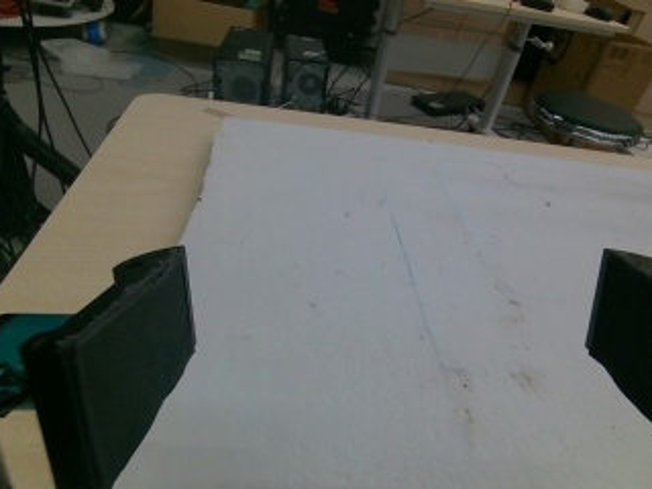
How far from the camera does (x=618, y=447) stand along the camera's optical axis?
0.633ft

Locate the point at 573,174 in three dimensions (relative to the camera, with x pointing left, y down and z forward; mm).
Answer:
(-240, -68, 416)

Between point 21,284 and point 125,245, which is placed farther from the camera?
point 125,245

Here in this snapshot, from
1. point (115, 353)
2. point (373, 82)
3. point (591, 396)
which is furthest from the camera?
point (373, 82)

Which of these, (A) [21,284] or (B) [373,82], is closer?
(A) [21,284]

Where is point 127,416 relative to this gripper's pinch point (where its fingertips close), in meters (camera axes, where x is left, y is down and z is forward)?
(0.045, 0.019, -0.045)

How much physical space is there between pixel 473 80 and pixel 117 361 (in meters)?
2.667

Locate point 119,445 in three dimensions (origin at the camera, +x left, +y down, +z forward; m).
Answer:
(0.030, 0.030, 0.066)

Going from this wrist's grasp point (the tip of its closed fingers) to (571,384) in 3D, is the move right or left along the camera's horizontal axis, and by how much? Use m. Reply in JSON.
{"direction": "right", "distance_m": 0.109}

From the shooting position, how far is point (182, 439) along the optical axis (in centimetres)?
17.1

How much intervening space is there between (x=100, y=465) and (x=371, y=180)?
30.5 centimetres

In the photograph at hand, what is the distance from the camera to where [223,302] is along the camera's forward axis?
0.228 m

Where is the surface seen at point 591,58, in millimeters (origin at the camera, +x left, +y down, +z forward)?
(-1218, -854, 1954)

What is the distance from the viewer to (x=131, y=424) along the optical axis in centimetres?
6.9

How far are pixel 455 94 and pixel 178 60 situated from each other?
1508mm

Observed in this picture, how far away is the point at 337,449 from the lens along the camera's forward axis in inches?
6.91

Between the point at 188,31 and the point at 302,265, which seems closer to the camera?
the point at 302,265

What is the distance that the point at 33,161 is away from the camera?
104.4 centimetres

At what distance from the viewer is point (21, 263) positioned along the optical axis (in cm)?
25.7

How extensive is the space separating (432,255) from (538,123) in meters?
1.177

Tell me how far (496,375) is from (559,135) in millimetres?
1260

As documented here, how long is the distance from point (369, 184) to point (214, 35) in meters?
2.302

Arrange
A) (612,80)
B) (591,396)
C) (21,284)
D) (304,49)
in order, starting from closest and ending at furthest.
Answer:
(591,396)
(21,284)
(304,49)
(612,80)

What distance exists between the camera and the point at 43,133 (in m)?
1.052

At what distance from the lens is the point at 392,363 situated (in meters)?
0.212

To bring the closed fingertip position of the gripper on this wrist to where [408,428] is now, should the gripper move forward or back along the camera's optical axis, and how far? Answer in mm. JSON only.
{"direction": "forward", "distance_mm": 73}

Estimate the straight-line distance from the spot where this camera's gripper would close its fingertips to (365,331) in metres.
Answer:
0.119
